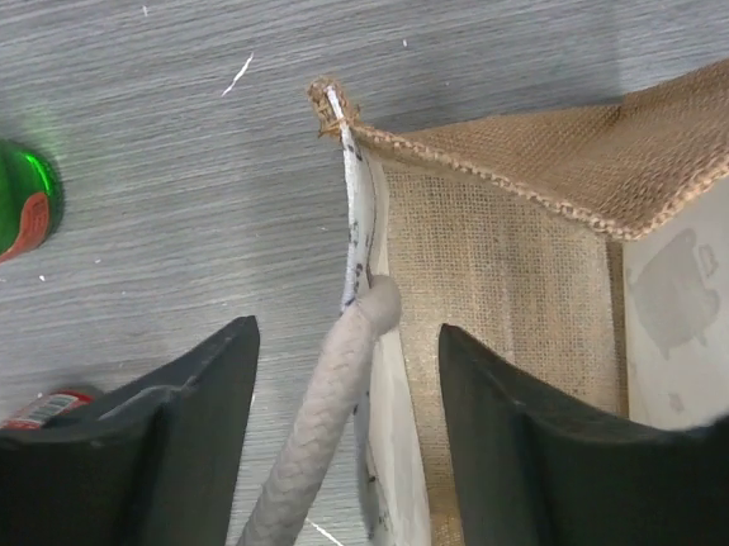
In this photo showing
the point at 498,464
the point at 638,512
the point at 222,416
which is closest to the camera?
the point at 638,512

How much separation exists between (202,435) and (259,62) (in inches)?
7.92

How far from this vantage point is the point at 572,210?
0.324 ft

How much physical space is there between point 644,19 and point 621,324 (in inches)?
5.64

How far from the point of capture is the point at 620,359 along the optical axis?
0.837ft

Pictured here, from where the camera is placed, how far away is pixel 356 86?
24.1 cm

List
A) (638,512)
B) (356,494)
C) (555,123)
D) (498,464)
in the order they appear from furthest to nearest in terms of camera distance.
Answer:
(356,494), (555,123), (498,464), (638,512)

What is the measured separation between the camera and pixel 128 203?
0.860 feet

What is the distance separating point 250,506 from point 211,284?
136 mm

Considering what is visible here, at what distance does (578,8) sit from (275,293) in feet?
0.655

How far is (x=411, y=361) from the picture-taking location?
26.5 centimetres

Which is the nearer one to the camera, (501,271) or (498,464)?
(498,464)

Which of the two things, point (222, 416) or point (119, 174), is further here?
point (119, 174)

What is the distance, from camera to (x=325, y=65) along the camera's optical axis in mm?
240

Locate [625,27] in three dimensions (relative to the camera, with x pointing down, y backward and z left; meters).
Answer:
(-0.112, -0.227, -0.119)

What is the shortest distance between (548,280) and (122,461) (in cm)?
22.6

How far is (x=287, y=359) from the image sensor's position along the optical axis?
0.272m

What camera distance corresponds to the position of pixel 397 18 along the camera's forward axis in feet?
0.767

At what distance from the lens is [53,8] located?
9.66 inches

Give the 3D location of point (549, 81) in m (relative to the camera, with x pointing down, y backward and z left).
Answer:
(-0.090, -0.234, -0.087)

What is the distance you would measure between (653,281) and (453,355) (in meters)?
0.125

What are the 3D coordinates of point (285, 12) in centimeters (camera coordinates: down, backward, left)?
(-12.5, -23.7, 3.8)

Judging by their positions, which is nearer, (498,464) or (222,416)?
(498,464)
